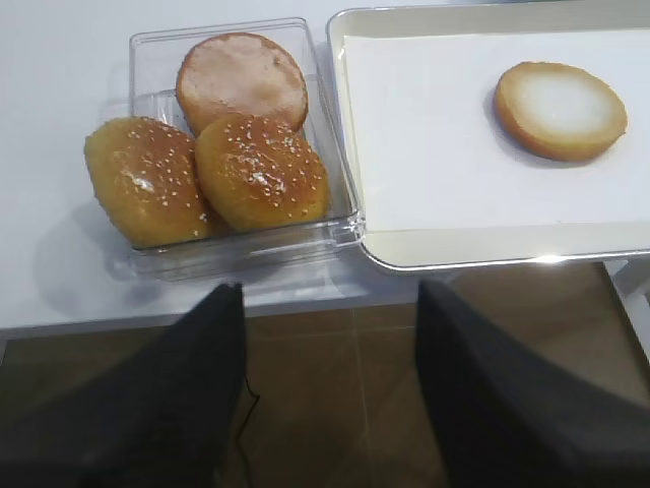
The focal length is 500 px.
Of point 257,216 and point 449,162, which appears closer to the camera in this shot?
point 257,216

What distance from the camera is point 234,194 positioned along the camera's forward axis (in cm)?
28.5

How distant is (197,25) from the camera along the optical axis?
1.498 ft

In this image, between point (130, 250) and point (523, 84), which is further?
point (523, 84)

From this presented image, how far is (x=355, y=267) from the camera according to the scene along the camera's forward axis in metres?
0.33

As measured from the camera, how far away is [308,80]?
41.3 cm

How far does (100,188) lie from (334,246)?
13.3 cm

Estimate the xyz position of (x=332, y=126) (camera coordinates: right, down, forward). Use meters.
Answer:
(0.005, -0.072, 0.381)

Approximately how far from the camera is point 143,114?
0.40 metres

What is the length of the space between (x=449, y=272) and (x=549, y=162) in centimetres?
13.6

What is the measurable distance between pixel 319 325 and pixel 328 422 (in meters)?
0.22

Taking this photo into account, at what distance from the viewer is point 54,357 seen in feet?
3.76

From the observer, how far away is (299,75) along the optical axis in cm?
37.5

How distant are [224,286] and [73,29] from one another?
43.4 cm

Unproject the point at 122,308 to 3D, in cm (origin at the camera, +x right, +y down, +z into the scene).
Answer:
(-12.6, 5.4, 31.0)

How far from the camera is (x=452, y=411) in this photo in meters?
0.10

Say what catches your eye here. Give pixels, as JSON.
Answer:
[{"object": "clear box", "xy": [142, 46]}]

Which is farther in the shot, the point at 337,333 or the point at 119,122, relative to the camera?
the point at 337,333
